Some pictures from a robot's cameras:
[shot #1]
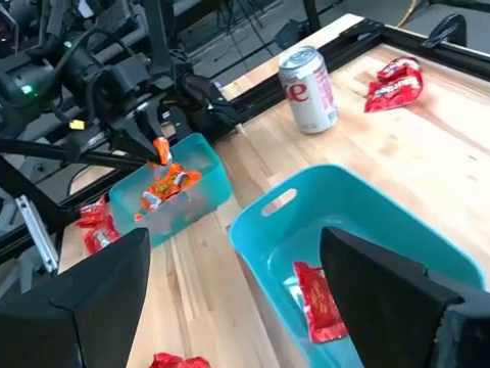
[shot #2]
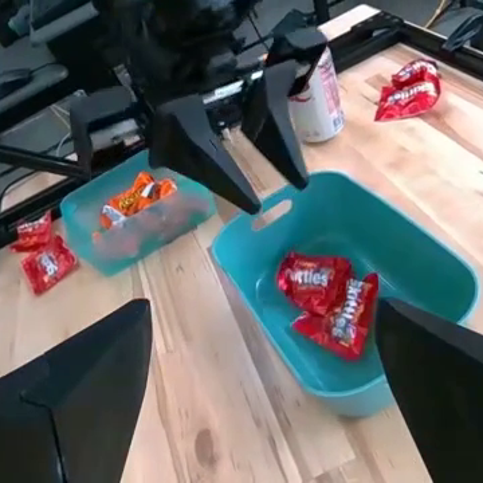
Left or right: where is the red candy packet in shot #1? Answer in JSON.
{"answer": "right"}
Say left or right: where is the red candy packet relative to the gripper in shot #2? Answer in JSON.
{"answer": "right"}
